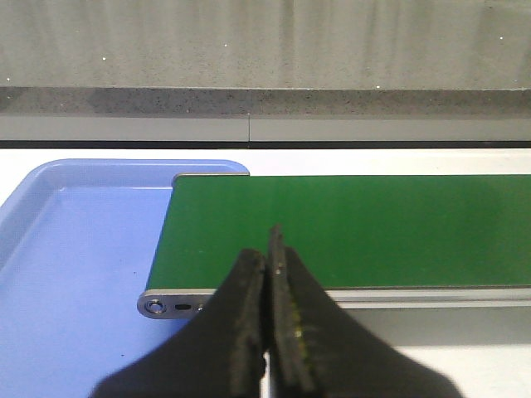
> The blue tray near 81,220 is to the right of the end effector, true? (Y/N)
N
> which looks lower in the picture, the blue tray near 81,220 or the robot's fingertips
the robot's fingertips
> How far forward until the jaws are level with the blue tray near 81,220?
320 mm
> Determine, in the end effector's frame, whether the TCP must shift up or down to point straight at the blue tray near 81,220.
down
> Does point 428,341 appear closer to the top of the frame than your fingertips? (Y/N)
N
